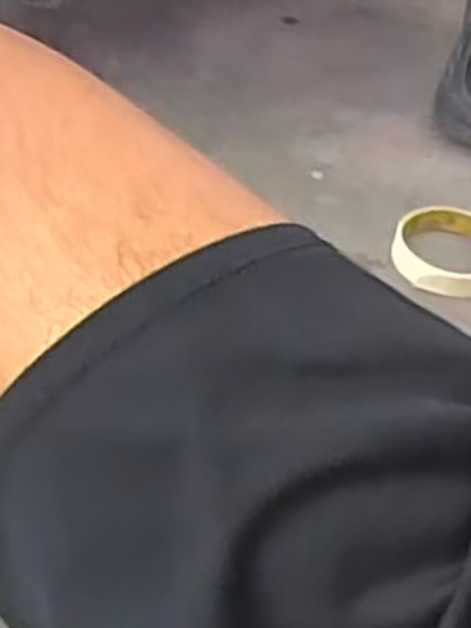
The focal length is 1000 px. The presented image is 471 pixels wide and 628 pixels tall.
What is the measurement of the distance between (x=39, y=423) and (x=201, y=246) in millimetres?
71

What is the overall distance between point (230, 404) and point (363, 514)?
0.05 meters

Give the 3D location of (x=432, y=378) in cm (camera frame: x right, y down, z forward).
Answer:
(6.2, 2.0, 31.3)

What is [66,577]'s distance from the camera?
0.31 meters

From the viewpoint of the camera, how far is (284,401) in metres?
0.28

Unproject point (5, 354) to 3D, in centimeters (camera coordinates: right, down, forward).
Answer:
(-6.7, 1.2, 28.8)

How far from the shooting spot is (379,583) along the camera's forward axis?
0.929ft

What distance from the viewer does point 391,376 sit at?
304mm

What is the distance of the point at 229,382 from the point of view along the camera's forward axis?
27.7 centimetres

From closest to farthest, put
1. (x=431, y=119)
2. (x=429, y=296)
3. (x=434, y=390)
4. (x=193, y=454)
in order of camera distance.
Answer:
(x=193, y=454) → (x=434, y=390) → (x=429, y=296) → (x=431, y=119)

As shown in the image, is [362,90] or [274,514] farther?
[362,90]

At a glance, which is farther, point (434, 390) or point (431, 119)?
point (431, 119)

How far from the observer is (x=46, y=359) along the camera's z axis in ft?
0.93

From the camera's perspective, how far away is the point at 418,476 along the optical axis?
28.9cm

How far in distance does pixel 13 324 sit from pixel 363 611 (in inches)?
5.08

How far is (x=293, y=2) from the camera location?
104.5cm

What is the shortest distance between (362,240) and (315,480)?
49.5 centimetres

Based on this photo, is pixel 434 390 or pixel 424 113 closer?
pixel 434 390

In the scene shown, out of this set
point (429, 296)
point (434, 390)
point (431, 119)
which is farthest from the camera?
point (431, 119)

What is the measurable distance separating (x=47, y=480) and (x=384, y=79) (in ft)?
2.42

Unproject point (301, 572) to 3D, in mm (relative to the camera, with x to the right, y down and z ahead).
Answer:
(19, 74, 283)

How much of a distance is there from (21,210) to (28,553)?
0.11m

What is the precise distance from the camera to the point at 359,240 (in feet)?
2.48
